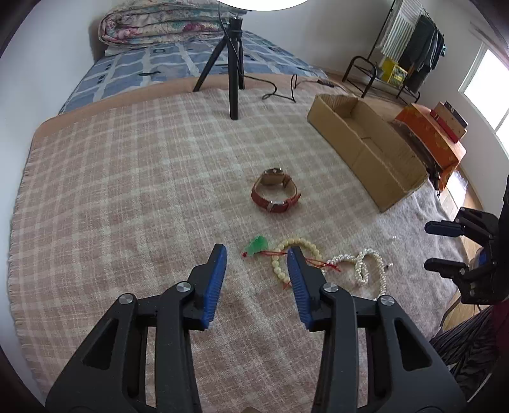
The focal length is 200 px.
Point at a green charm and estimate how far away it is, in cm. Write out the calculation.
Pixel: (258, 244)
Edge pixels: (244, 250), (267, 240)
Size in the image = √((267 − 244)² + (250 − 240)²) = 25 px
True size ≈ 2.9 cm
Depth = focal length × true size / size in the image = 200 × 2.9 / 25 = 23.2 cm
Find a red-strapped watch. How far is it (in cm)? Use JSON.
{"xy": [274, 175], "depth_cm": 26.1}
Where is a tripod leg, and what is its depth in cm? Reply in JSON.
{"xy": [221, 43], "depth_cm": 27.7}
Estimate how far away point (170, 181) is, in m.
0.243
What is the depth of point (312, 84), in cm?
53.0
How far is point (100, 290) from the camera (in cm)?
14.9
